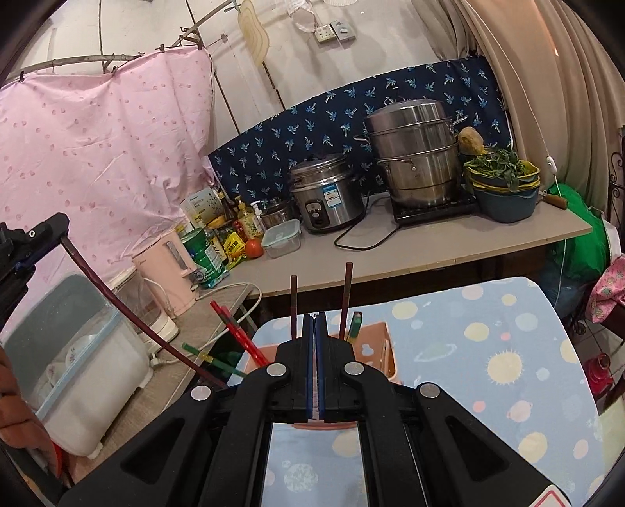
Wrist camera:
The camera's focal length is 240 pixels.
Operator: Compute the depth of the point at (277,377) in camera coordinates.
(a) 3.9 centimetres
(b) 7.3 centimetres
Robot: b
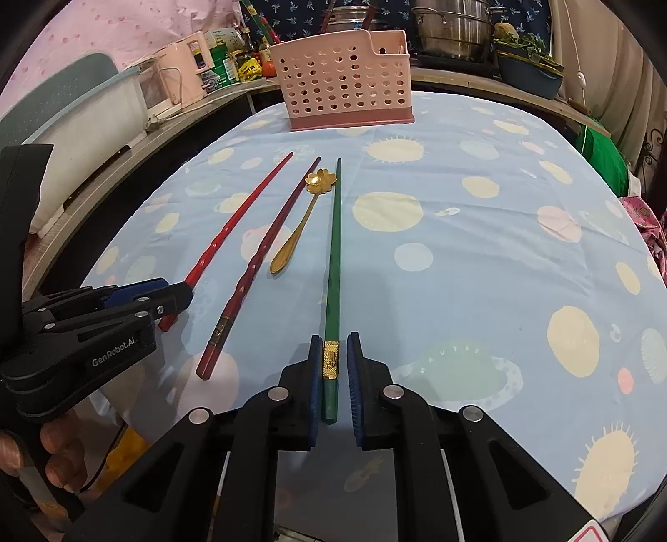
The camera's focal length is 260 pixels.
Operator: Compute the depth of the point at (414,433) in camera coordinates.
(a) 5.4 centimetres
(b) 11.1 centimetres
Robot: a
